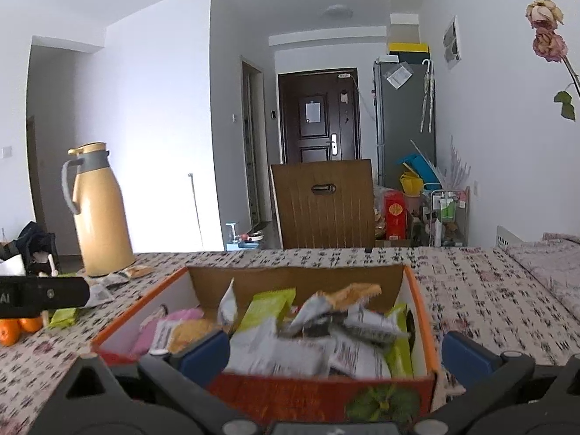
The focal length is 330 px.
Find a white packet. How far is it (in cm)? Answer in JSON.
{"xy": [378, 328], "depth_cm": 28.7}
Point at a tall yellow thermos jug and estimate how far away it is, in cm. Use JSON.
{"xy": [96, 203], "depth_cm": 57.9}
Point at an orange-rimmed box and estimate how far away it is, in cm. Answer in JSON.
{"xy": [269, 399], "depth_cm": 23.4}
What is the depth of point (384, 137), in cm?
289.9
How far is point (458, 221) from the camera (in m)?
2.001
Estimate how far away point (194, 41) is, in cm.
224.0
